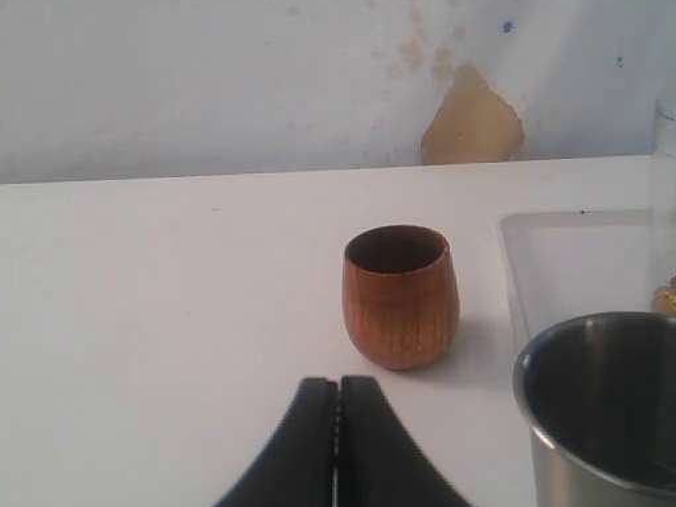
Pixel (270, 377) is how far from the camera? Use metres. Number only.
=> 0.426
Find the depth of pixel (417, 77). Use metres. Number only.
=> 0.709
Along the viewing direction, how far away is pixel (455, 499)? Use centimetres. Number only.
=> 7.8
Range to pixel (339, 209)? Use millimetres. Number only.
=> 647
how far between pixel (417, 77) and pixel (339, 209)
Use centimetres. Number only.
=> 18.2
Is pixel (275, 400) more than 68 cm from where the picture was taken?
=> nope
